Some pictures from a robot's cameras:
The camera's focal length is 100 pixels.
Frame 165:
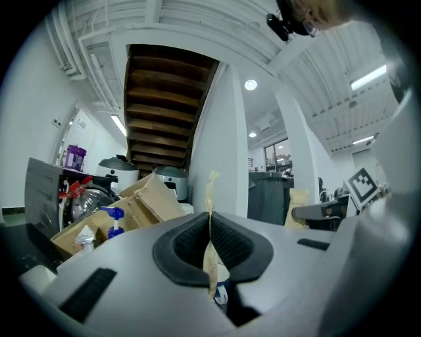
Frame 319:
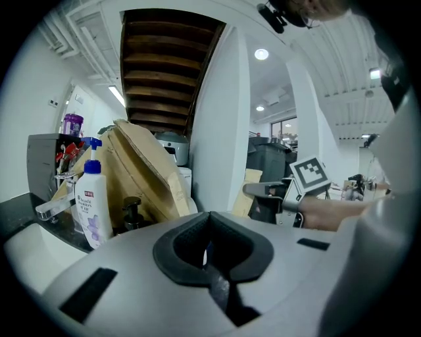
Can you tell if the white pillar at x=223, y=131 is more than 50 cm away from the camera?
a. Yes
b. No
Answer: a
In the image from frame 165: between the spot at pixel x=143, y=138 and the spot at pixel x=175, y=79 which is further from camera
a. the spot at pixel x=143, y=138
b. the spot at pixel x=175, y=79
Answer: a
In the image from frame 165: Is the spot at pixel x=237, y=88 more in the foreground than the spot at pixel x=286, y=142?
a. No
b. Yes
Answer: b
